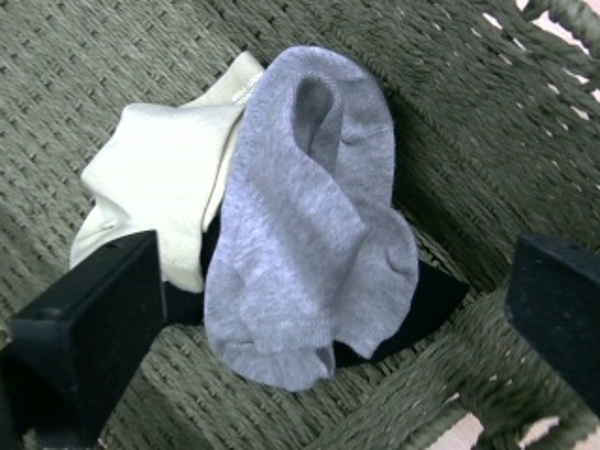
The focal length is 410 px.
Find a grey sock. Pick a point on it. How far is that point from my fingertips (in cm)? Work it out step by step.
Where the fingertips would meet: at (331, 248), depth ≈ 11.2 cm
Grey sock: at (312, 278), depth ≈ 17.3 cm
Ahead = object depth - fingertip depth = 17.3 - 11.2 = 6.1 cm
Right of the fingertips ≈ -0.3 cm
Down from the fingertips ≈ 1.6 cm
Distance = sqrt(ahead^2 + right^2 + down^2) = sqrt(6.1^2 + (-0.3)^2 + 1.6^2) = 6.3 cm
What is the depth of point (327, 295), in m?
0.172
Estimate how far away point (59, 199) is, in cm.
23.7
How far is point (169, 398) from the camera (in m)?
0.227
